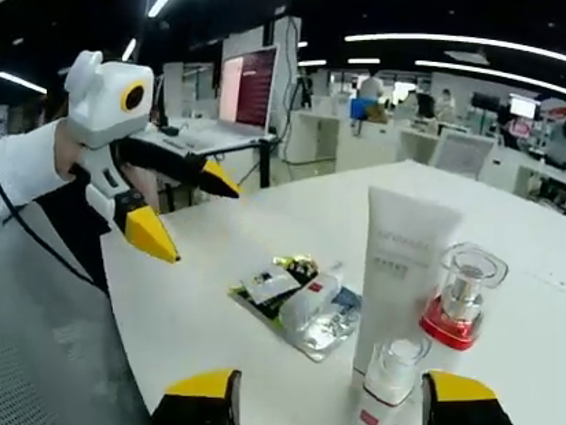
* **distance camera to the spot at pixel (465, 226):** 562 mm
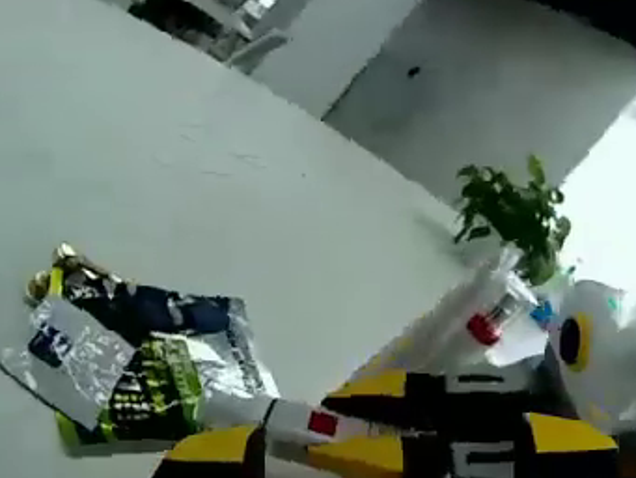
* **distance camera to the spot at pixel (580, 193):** 2168 mm
